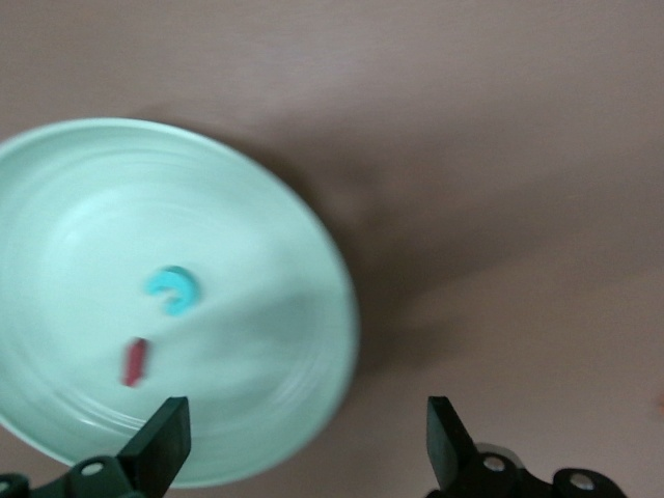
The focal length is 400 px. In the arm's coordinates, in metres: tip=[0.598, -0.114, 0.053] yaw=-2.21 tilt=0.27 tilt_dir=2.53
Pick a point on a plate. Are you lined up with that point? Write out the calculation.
Plate: at (259, 239)
Spot straight below the gripper: (314, 341)
Offset right in the image ≈ -0.026 m
Offset up in the image ≈ 0.055 m
Image right, in the arm's axes = (cos(yaw), sin(yaw)) = (cos(-2.21), sin(-2.21)) = (-0.597, -0.803)
Image up, in the arm's axes = (-sin(yaw), cos(yaw)) = (0.803, -0.597)
Move = offset right × image right + offset up × image up = -0.026 × (-0.597, -0.803) + 0.055 × (0.803, -0.597) = (0.060, -0.012) m
Goal = tip + move = (0.598, -0.114) + (0.060, -0.012) = (0.658, -0.126) m
Distance to move = √(0.060² + (-0.012)²) = 0.061 m
Lined up (within 0.02 m)? 0.061 ≥ 0.02, so no
